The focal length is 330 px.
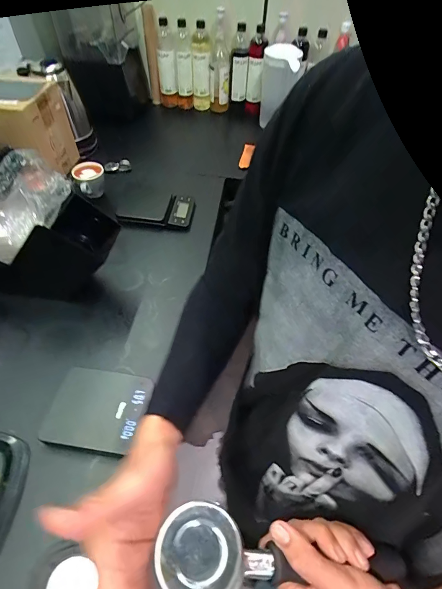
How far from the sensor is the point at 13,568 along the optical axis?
460mm

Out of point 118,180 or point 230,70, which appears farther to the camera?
point 230,70

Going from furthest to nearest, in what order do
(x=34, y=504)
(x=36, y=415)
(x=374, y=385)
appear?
(x=36, y=415), (x=34, y=504), (x=374, y=385)

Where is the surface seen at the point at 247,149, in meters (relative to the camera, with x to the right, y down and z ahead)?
(0.093, -0.498, 1.150)

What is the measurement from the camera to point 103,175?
37.23 inches

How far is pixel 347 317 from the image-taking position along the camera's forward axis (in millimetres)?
238

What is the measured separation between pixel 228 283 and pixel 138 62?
48.31 inches

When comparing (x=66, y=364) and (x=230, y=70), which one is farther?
(x=230, y=70)

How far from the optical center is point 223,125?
1.37 m

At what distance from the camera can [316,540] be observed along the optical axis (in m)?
0.30

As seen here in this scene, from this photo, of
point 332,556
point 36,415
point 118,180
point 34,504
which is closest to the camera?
point 332,556

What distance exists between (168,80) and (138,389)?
1272mm

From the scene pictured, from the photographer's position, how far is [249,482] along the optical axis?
1.433 ft

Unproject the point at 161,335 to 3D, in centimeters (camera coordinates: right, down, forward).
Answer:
(-12.2, 8.5, 68.7)

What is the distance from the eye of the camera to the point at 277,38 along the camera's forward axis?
3.700ft

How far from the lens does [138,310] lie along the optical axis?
72.1 cm

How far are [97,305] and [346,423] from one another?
579 mm

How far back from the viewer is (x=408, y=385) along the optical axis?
214 mm

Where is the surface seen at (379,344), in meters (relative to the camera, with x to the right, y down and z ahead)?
(0.104, 0.033, 0.219)

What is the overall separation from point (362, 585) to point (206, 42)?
1.49 meters

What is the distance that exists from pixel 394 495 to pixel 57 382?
558mm

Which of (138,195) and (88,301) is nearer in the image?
(88,301)

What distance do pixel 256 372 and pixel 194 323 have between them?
0.317ft
